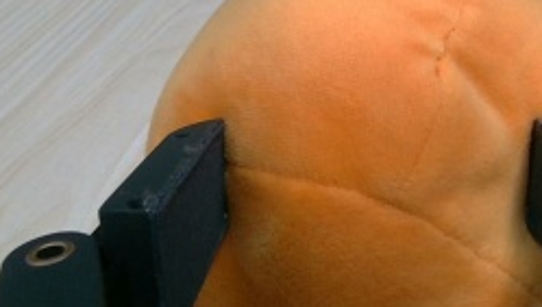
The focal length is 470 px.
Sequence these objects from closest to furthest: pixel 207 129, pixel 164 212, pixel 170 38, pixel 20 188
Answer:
1. pixel 164 212
2. pixel 207 129
3. pixel 20 188
4. pixel 170 38

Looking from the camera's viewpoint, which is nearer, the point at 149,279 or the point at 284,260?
the point at 149,279

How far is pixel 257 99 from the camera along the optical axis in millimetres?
92

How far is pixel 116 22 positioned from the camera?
9.66 inches

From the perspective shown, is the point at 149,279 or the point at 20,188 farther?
the point at 20,188

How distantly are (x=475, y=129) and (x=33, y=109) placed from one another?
0.636 ft

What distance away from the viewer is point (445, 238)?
8.4 centimetres

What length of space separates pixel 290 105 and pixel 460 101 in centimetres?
3.2

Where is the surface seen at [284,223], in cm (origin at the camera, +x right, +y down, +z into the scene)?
(0.3, 1.3, 9.1)

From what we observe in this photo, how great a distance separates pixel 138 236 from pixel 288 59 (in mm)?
43

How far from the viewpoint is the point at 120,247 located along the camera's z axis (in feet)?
0.22

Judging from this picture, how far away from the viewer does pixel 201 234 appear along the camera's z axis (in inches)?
3.22

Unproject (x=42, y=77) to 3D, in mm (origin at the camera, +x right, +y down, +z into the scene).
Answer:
(-103, -35, 228)

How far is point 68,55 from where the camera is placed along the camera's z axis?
0.770 ft

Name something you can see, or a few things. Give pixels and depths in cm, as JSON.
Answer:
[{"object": "ball", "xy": [397, 96], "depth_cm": 8.4}]

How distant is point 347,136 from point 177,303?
0.04 m

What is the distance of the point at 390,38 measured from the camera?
8.5 cm

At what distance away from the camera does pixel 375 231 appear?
85 mm
